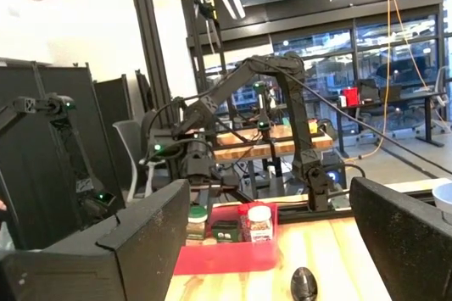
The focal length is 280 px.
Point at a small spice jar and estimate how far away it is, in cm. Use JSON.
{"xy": [258, 212], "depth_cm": 56.2}
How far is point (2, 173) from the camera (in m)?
2.259
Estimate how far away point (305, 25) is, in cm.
423.6
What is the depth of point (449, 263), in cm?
6.5
